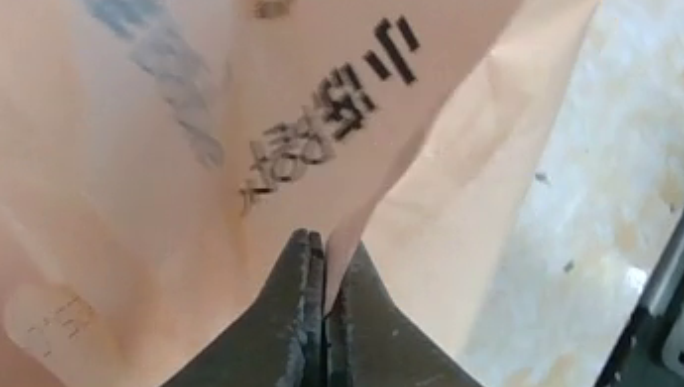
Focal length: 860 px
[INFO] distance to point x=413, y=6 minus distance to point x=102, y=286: -3.3 centimetres
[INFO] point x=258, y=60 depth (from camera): 16.6 centimetres
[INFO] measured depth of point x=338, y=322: 10.5 centimetres
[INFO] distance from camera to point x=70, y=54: 16.9 centimetres
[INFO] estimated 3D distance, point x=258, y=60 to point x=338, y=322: 7.5 centimetres
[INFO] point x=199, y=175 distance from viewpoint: 17.1 centimetres
